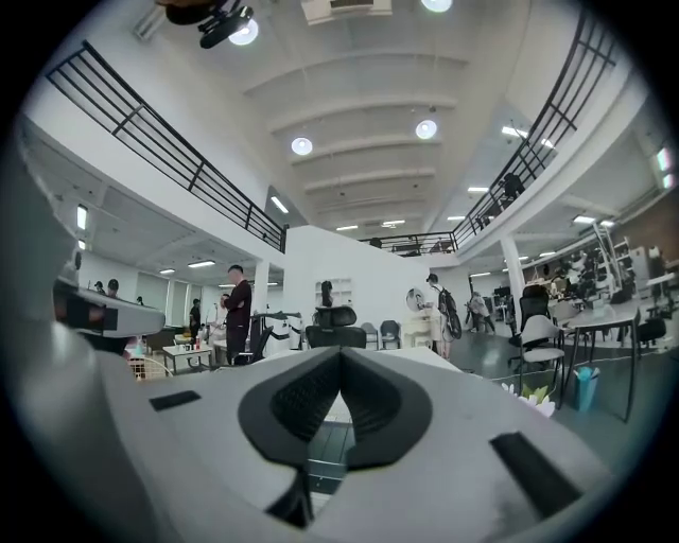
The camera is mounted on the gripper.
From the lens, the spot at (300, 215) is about 672 cm away.
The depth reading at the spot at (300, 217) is 692 cm.
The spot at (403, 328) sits 344 cm from the camera.
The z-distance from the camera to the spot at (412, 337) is 334 cm.
